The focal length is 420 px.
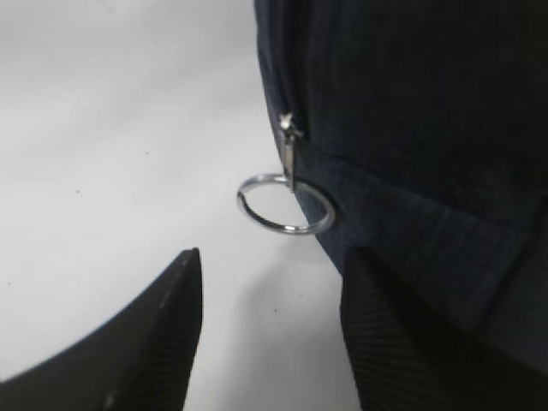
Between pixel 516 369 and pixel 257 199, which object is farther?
pixel 257 199

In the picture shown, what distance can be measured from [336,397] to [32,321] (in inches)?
5.17

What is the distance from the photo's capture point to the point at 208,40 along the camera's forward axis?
279 millimetres

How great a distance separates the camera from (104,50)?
0.29 metres

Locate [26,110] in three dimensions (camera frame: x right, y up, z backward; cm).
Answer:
(-15.3, 4.9, -26.0)

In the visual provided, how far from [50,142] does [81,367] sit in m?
0.21

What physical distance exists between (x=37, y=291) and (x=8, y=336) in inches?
0.81

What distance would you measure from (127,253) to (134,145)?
67mm

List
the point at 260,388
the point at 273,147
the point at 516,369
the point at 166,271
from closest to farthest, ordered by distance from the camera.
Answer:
1. the point at 516,369
2. the point at 166,271
3. the point at 260,388
4. the point at 273,147

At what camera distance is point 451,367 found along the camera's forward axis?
6.6 centimetres

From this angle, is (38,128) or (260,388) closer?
(260,388)

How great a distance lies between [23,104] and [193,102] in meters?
0.11

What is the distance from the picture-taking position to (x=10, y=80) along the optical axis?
0.28m

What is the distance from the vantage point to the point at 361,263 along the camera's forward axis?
105 mm

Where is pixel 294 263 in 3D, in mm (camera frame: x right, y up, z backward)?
(8, -32, -183)

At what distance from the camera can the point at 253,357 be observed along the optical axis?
0.536 feet

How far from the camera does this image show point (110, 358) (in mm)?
69

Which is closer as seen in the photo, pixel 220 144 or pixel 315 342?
pixel 315 342

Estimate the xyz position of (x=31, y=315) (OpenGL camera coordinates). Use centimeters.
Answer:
(-10.6, -5.5, -18.4)

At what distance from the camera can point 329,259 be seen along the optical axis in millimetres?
182

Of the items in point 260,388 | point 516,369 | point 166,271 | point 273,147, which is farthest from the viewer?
point 273,147

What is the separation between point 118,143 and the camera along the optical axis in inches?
9.30
